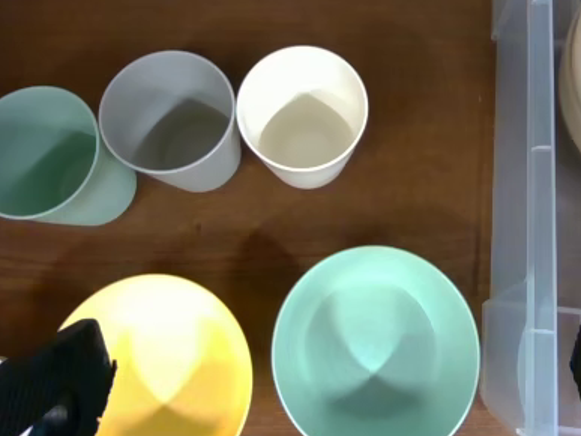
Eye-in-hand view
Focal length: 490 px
in the frame, does the white cup at pixel (304, 99) sit left or right of the yellow bowl at pixel (180, 397)?
right
Which horizontal direction in the frame leads the green cup at pixel (377, 334) to the yellow bowl at pixel (180, 397)?
left
To get the white cup at pixel (304, 99) onto the green cup at pixel (377, 334), is the required image direction down or up?
down
Say whether the yellow bowl at pixel (180, 397) appears up or down from the white cup at pixel (304, 99) in the image.
down
